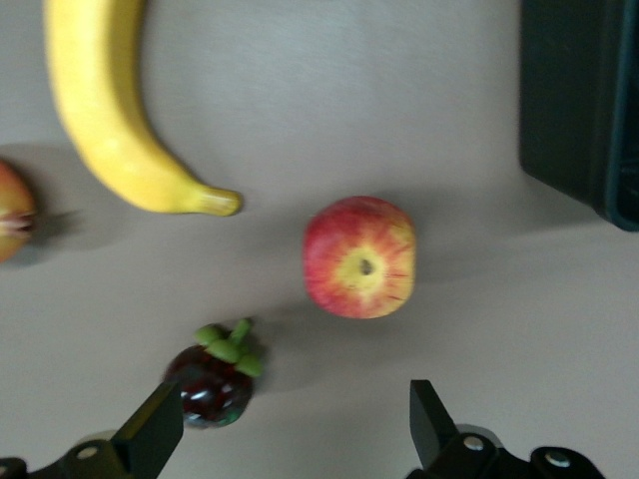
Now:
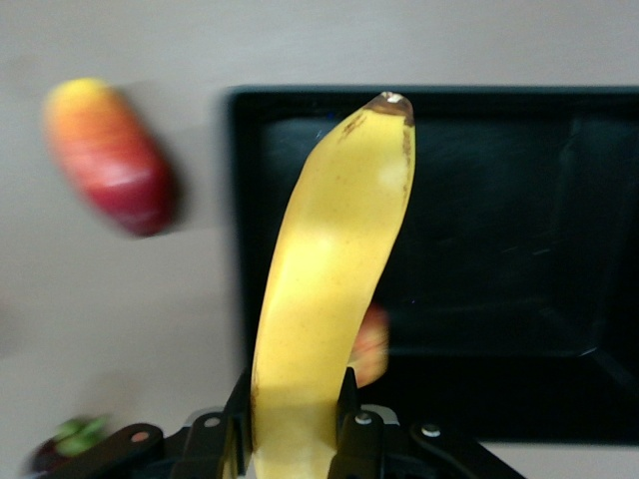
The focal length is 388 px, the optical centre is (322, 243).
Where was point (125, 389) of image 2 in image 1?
[278, 275]
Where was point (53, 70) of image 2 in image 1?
out of view
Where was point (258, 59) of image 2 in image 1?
out of view
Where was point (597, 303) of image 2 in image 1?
out of view
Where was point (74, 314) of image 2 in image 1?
[205, 158]
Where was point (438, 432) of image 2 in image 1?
on the gripper
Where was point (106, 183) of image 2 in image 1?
out of view
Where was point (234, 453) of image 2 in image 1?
on the gripper
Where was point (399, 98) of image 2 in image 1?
moved
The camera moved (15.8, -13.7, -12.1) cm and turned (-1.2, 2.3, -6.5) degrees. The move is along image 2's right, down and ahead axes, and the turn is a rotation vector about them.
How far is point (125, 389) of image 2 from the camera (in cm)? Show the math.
In image 1: (278, 275)
Lens distortion: small
With the camera's turn undone = (278, 275) rotated by (1.2, -2.3, 6.5) degrees = (259, 261)
Shift in x = 259 - 125 = 134 px
Pixels from centre = 259 - 322 = -63 px
Depth = (focal length × move right - pixels from centre × move ahead) / shift = (388 × 15.8 - (-63) × (-12.1)) / 134 = (6130.4 - 762.3) / 134 = 5368.1 / 134 = 40.1 cm
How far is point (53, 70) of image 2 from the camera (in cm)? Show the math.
In image 1: out of view, so can't triangulate
Depth ≈ 29.8 cm
